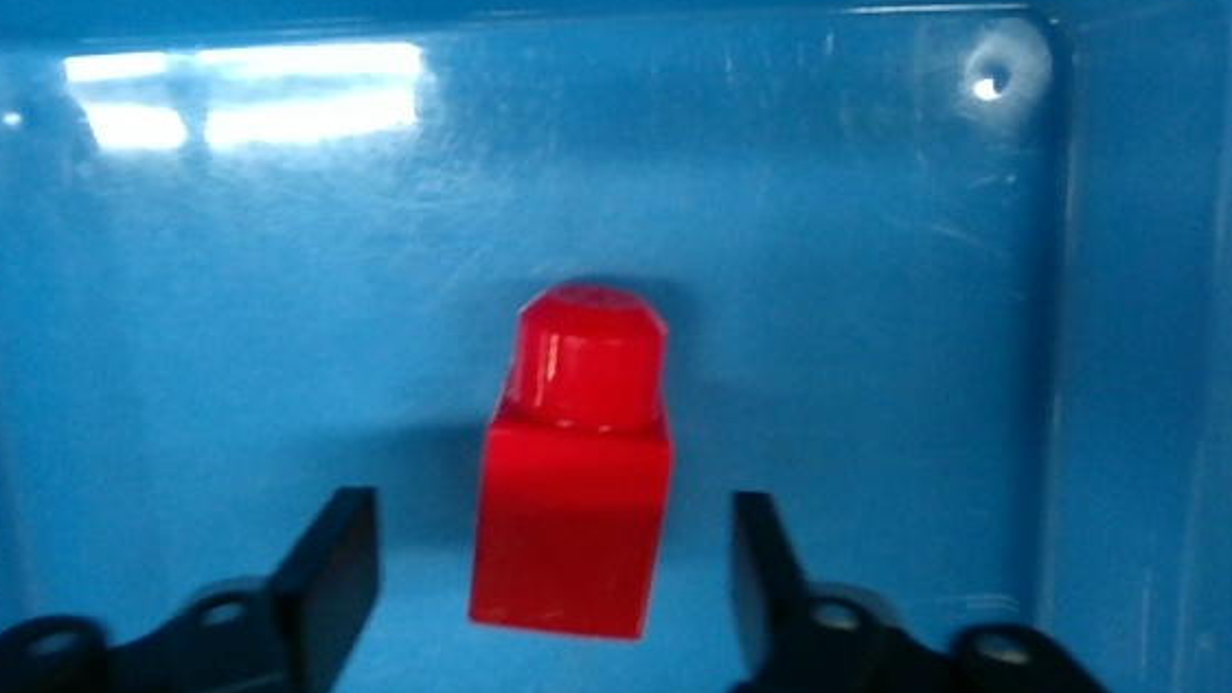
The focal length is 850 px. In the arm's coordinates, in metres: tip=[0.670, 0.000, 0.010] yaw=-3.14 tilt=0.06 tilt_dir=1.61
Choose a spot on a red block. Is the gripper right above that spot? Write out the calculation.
Red block: at (577, 466)
Where the gripper would land: (552, 561)
Error right in the image ≈ 0.006 m
Error up in the image ≈ 0.027 m
Image right, in the arm's axes = (cos(yaw), sin(yaw)) = (cos(-3.14), sin(-3.14)) = (-1.000, -0.002)
Image up, in the arm's axes = (-sin(yaw), cos(yaw)) = (0.002, -1.000)
Move = error right * image right + error up * image up = 0.006 * (-1.000, -0.002) + 0.027 * (0.002, -1.000) = (-0.006, -0.027) m
Goal = tip + move = (0.670, 0.000) + (-0.006, -0.027) = (0.664, -0.027) m
Length of the move = sqrt((-0.006)^2 + (-0.027)^2) = 0.028 m
Lined up (within 0.02 m)? 0.028 >= 0.02, so no
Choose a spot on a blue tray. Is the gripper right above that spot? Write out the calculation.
Blue tray: at (928, 115)
Where the gripper would land: (552, 561)
Error right in the image ≈ 0.073 m
Error up in the image ≈ 0.084 m
Image right, in the arm's axes = (cos(yaw), sin(yaw)) = (cos(-3.14), sin(-3.14)) = (-1.000, -0.002)
Image up, in the arm's axes = (-sin(yaw), cos(yaw)) = (0.002, -1.000)
Move = error right * image right + error up * image up = 0.073 * (-1.000, -0.002) + 0.084 * (0.002, -1.000) = (-0.073, -0.084) m
Goal = tip + move = (0.670, 0.000) + (-0.073, -0.084) = (0.597, -0.084) m
Length of the move = sqrt((-0.073)^2 + (-0.084)^2) = 0.111 m
Lined up (within 0.02 m)? 0.111 >= 0.02, so no
